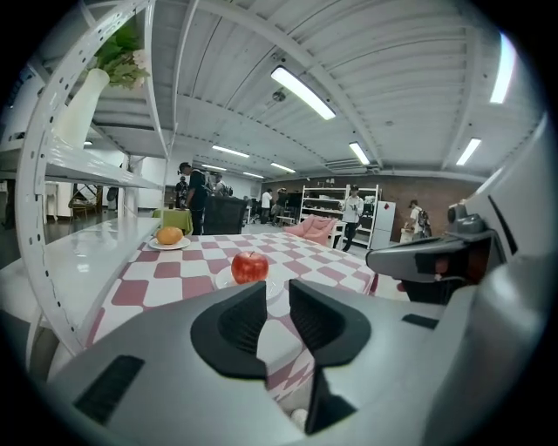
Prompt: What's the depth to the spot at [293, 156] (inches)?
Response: 178.5

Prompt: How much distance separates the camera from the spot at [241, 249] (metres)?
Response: 0.488

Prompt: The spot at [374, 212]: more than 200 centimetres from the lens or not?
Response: yes

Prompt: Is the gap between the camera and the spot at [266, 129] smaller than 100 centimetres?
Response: no

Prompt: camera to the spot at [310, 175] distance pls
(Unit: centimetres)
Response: 551.3

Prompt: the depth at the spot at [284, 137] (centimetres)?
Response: 328.9

